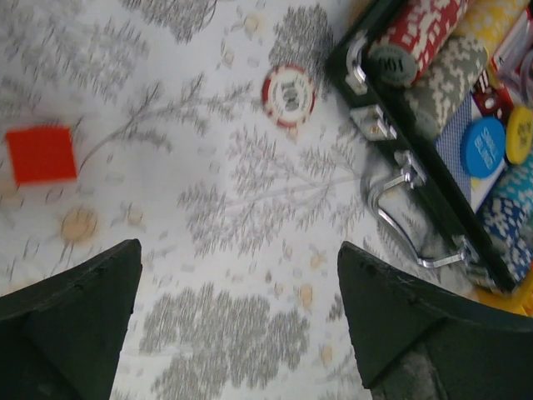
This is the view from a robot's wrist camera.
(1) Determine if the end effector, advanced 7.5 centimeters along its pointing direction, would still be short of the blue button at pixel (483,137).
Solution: yep
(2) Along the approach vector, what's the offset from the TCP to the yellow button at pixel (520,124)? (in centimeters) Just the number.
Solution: 16.1
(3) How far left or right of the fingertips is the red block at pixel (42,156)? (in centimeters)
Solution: left by 8.5
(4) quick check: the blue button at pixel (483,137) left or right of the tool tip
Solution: right
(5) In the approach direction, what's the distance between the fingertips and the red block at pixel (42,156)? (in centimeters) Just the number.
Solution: 3.4
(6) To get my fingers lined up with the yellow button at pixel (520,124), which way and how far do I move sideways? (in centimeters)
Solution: right by 23.7
